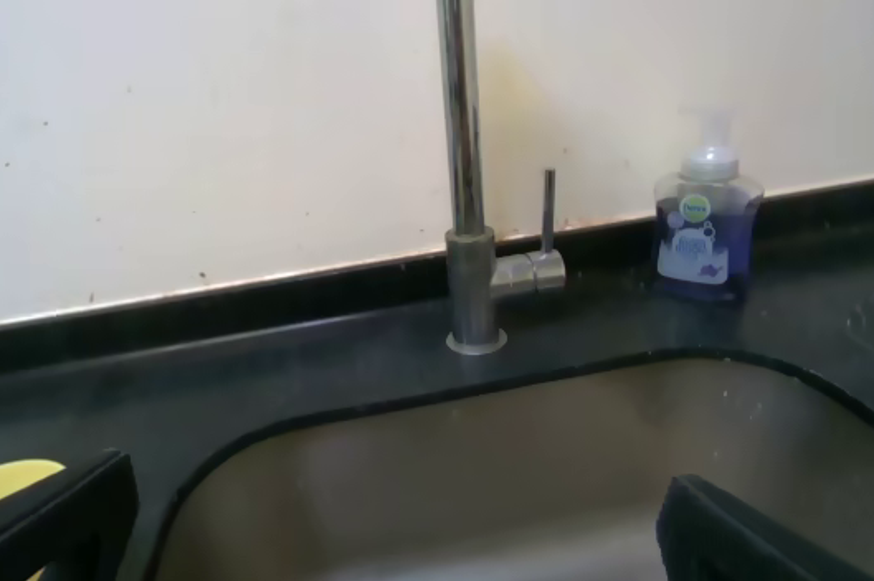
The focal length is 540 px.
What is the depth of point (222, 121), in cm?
45.2
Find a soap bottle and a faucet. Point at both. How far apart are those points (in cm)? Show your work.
Soap bottle: pixel (709, 198), depth: about 45.4 cm
Faucet: pixel (486, 278), depth: about 42.1 cm
Gap across the image: about 20.6 cm
Depth gap = 45.4 - 42.1 = 3.3 cm
Distance = sqrt(gap across the image^2 + depth gap^2) = sqrt(20.6^2 + 3.3^2) = 20.9 cm
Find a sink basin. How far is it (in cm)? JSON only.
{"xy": [486, 494], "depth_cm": 44.7}
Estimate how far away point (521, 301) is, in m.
0.503
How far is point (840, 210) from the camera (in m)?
0.542
